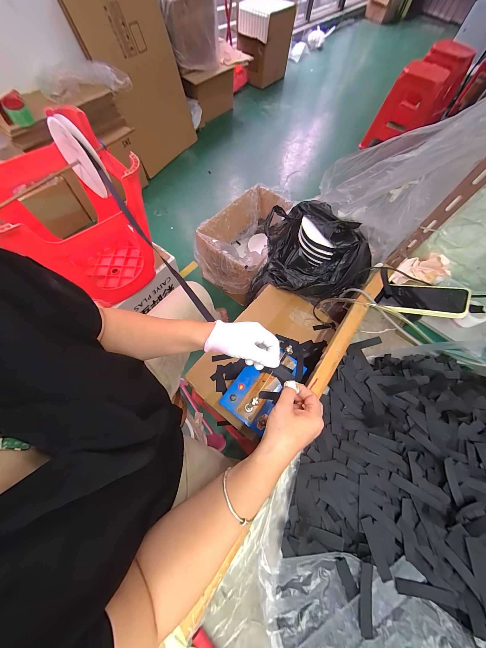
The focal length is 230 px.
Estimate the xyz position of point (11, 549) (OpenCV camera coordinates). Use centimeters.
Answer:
(-14.0, 13.7, 13.7)

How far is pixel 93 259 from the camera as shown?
95.3 centimetres

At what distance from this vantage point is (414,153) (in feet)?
1.387

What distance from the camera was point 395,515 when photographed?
330 millimetres

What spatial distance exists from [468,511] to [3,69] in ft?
7.309

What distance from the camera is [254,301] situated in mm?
717

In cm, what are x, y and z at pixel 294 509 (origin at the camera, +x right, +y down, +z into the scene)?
(7.8, 28.2, 34.3)

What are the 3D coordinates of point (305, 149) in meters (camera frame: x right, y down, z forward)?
(0.546, -1.513, 1.965)

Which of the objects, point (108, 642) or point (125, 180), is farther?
point (125, 180)

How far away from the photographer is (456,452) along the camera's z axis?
0.365m

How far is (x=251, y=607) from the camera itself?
0.306m

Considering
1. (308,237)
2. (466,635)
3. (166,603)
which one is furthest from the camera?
(308,237)

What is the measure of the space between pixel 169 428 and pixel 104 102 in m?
1.742

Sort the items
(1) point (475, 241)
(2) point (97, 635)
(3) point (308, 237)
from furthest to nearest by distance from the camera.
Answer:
(3) point (308, 237) > (1) point (475, 241) > (2) point (97, 635)

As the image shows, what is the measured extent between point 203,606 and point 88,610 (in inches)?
7.70

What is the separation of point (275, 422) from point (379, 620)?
28.2cm

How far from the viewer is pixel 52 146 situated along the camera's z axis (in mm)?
659

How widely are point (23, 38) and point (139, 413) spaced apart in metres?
1.898

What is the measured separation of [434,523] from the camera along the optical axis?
0.324 metres

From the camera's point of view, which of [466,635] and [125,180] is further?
[125,180]

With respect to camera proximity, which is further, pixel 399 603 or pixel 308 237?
pixel 308 237

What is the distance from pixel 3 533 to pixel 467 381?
0.645 metres

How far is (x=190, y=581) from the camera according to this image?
234 millimetres
